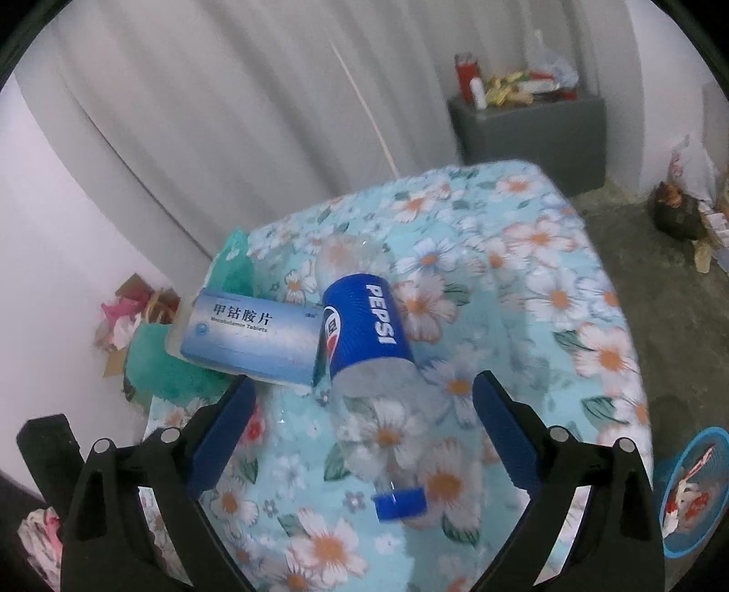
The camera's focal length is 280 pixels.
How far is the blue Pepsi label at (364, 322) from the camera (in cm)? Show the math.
Actual size: about 5.6 cm
Opposite edges: (323, 331), (399, 315)
Apparent size = sqrt((399 - 323)^2 + (331 - 315)^2) = 78 px
Distance = focal length * actual size / apparent size = 280 * 5.6 / 78 = 20.1 cm
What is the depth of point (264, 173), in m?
1.04
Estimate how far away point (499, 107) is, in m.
0.64
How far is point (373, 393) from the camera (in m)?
0.21
